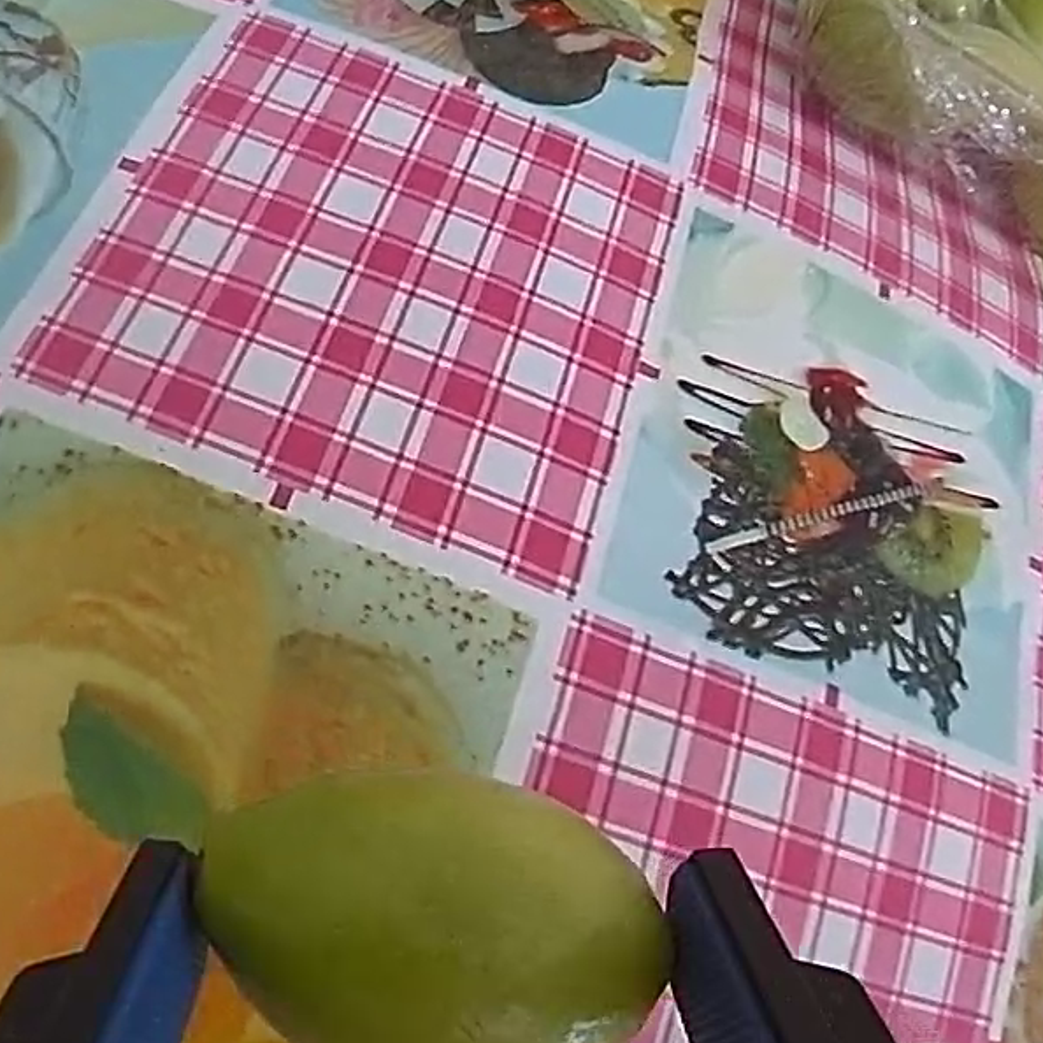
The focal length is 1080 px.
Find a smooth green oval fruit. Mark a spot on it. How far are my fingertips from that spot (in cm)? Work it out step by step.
Where the fingertips would meet: at (422, 861), depth ≈ 13.1 cm
Smooth green oval fruit: at (450, 942), depth ≈ 10.1 cm
Ahead = object depth - fingertip depth = 10.1 - 13.1 = -3.0 cm
Right of the fingertips ≈ 0.3 cm
Down from the fingertips ≈ 0.0 cm
Total distance = √(ahead² + right² + down²) = √((-3.0)² + 0.3² + 0.0²) = 3.0 cm
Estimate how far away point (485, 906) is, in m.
0.10
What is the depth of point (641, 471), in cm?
22.7
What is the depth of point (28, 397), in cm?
19.8
